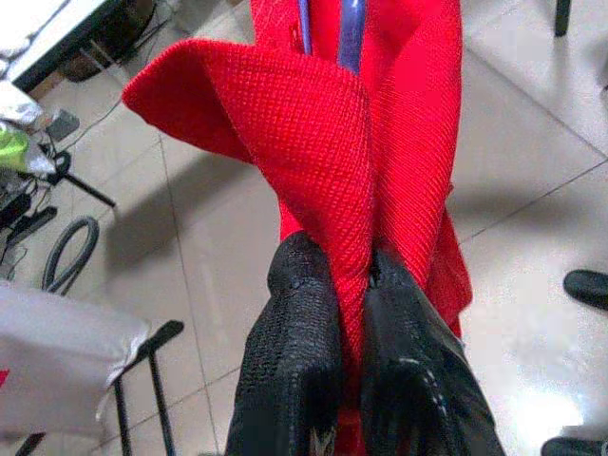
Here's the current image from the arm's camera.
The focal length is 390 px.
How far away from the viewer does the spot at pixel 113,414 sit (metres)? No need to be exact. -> 1.08 m.
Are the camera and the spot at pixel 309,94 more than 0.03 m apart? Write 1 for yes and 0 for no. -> 1
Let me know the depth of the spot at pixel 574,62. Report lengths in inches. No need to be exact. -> 39 in.
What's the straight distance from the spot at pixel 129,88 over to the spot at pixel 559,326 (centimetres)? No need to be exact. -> 89 cm.
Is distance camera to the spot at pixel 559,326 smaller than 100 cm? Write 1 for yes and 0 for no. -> 1
